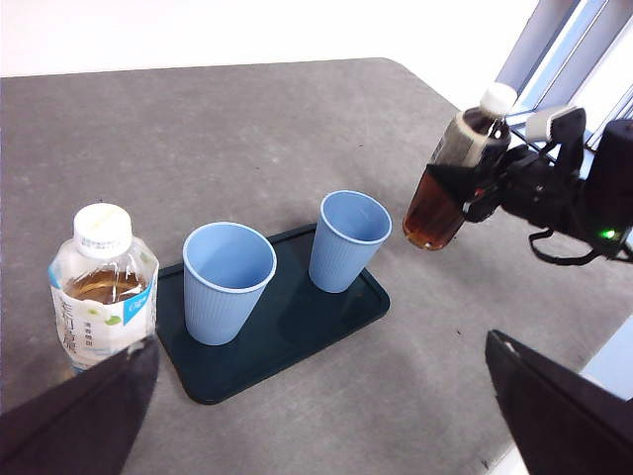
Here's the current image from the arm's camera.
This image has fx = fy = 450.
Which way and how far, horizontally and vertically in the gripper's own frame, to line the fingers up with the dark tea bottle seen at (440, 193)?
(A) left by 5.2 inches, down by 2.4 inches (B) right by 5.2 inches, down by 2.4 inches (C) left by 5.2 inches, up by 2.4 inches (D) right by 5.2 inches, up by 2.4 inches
(B)
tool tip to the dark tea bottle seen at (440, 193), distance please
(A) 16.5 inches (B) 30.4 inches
(A)
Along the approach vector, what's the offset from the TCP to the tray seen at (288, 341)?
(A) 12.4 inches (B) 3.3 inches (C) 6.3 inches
(A)
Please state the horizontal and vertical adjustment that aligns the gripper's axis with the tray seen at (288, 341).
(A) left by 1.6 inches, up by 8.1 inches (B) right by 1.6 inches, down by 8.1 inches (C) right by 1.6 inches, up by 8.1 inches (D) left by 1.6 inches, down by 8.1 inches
(D)
